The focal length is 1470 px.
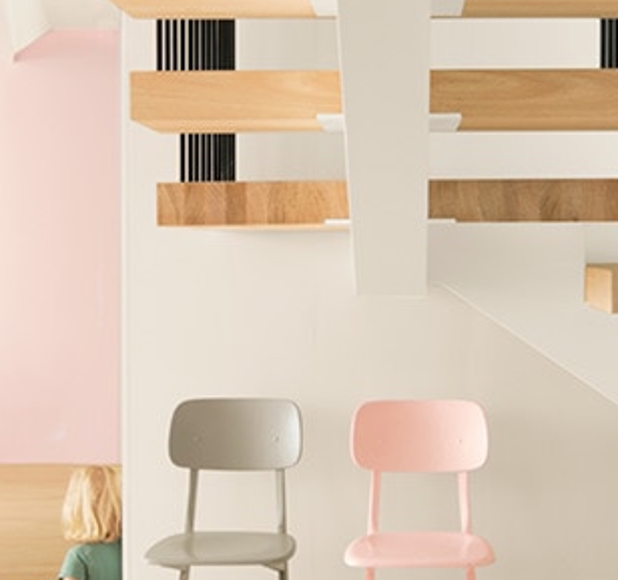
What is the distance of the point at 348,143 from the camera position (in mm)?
3034

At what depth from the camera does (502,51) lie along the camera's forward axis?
4.67m

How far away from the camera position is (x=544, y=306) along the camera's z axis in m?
3.63

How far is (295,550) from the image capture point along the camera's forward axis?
14.8ft

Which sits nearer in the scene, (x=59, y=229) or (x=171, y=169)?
(x=171, y=169)

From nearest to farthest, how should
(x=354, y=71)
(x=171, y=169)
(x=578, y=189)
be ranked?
1. (x=354, y=71)
2. (x=578, y=189)
3. (x=171, y=169)

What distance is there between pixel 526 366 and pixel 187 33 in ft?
5.46

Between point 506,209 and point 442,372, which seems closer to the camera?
point 506,209

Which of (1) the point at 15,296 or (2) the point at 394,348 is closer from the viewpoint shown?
(2) the point at 394,348

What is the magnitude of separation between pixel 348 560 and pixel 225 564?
0.35 meters

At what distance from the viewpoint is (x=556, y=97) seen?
3.08 meters

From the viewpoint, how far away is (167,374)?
4751mm

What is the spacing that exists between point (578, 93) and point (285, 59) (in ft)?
5.73

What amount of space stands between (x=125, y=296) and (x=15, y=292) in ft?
14.3

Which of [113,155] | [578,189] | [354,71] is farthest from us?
[113,155]

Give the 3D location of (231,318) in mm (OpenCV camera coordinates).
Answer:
(-249, 90, 4732)

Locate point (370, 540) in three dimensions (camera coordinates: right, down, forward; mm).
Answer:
(178, 731, 4341)

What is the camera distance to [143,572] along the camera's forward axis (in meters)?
4.77

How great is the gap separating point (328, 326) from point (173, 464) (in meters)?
0.66

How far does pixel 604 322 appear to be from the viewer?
3.52 m

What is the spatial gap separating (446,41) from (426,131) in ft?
5.80

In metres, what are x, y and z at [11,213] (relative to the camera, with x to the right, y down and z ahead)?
(-1.81, -0.46, 8.87)

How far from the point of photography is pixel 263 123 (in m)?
3.43
